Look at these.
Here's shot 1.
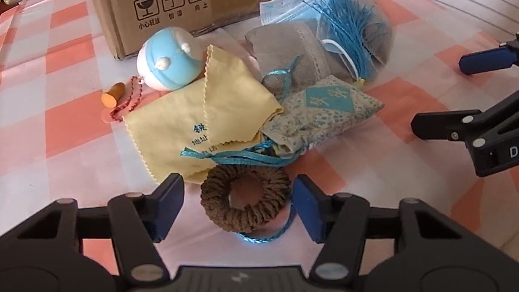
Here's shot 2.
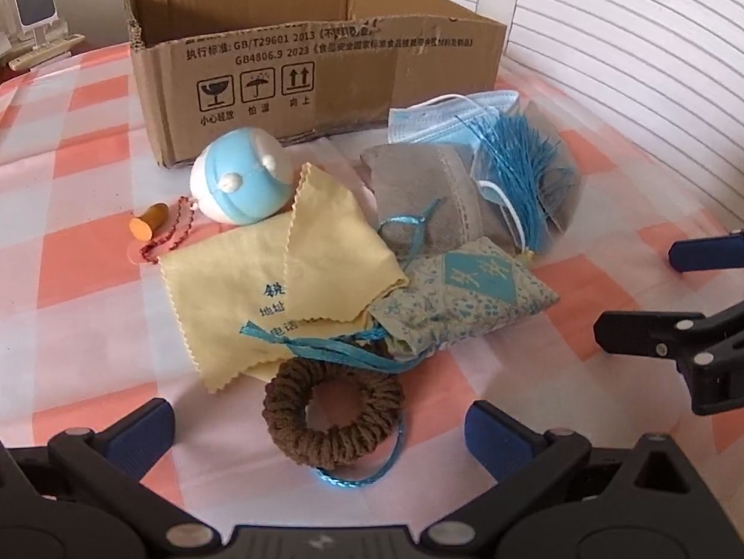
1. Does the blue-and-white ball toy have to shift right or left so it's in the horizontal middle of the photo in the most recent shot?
Right
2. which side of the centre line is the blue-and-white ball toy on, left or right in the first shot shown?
Left
